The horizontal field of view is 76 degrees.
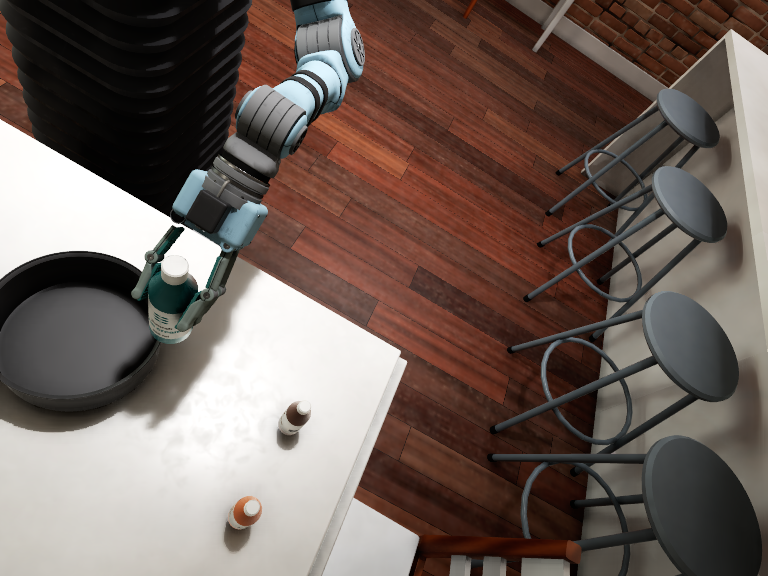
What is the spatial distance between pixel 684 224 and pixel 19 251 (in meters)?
1.812

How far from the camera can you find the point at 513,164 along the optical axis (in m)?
2.614

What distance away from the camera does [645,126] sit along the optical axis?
249.9cm

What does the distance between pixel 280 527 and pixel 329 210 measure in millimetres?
1454

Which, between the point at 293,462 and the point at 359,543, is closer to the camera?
the point at 293,462

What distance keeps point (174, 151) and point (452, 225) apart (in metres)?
1.394

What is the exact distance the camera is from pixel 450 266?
2090 mm

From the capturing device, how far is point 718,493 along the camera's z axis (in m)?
1.133

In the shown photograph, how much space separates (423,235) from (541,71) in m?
1.844

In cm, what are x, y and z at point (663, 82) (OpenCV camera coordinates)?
(202.3, -148.7, 356.4)

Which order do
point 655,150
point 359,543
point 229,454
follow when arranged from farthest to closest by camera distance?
point 655,150
point 359,543
point 229,454

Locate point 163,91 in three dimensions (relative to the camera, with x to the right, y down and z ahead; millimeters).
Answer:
(-391, -348, 872)

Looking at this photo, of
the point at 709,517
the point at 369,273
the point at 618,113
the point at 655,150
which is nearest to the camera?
the point at 709,517

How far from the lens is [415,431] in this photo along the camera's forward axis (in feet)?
5.469

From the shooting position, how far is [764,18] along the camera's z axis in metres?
3.091

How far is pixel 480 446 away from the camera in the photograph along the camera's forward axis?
1.735 meters

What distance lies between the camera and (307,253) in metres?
1.843

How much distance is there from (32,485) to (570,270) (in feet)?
6.064

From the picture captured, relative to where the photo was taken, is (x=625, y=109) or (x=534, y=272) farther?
(x=625, y=109)

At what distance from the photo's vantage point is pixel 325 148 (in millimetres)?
2139

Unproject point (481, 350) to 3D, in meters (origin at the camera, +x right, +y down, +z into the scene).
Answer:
(0.384, 0.246, 1.939)

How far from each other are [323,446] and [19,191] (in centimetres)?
61.5

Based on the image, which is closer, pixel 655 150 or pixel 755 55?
pixel 755 55
